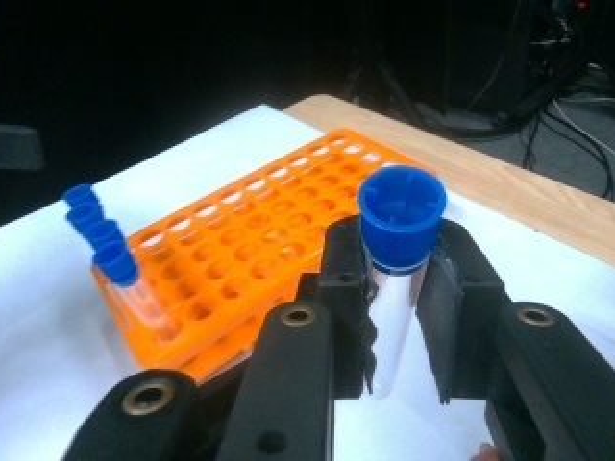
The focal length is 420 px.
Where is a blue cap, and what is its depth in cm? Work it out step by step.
Position in the image: (400, 196)
Endpoints: (401, 166), (401, 273)
Size in pixels = 273 − 166 = 107 px
Actual size ≈ 1.9 cm
Distance from the camera = focal length × actual size ÷ size in pixels = 420 × 1.9 ÷ 107 = 7.5 cm
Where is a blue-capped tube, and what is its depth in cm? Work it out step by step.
Position in the image: (135, 292)
Endpoints: (121, 303), (148, 285)
Size in pixels = √((148 − 121)² + (303 − 285)²) = 32 px
Actual size ≈ 1.7 cm
Distance from the camera = focal length × actual size ÷ size in pixels = 420 × 1.7 ÷ 32 = 22.3 cm
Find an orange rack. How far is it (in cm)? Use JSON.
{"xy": [225, 254], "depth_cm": 28.5}
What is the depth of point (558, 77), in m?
1.662
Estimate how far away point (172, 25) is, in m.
1.023
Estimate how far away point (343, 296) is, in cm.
7.1
